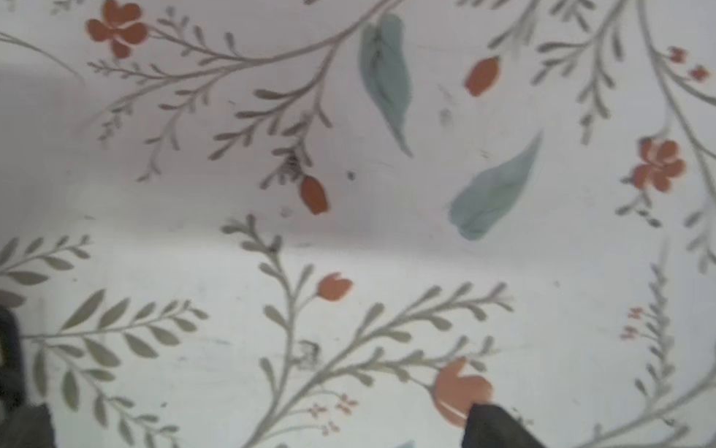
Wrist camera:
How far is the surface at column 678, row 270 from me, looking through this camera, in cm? I'd estimate 14.8 centimetres.
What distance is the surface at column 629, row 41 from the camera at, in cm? That's 13.7 centimetres.
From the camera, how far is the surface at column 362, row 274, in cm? About 13.5 centimetres.
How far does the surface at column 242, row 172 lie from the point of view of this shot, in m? Its depth is about 0.126 metres.
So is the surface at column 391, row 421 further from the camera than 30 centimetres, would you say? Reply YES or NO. NO
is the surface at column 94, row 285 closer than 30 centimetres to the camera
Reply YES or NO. YES
